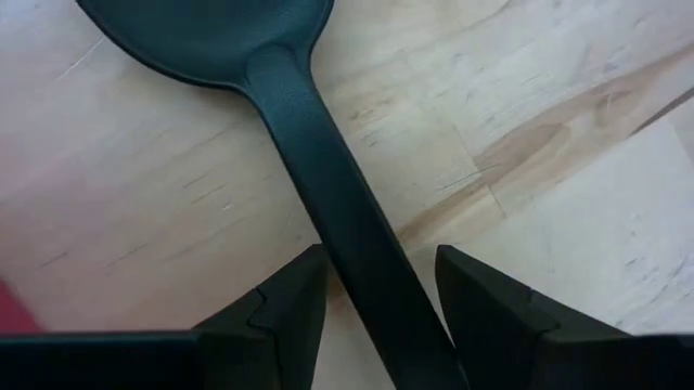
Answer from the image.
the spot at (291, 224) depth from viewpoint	10.6 cm
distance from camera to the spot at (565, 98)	10.8 cm
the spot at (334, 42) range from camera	10.1 cm
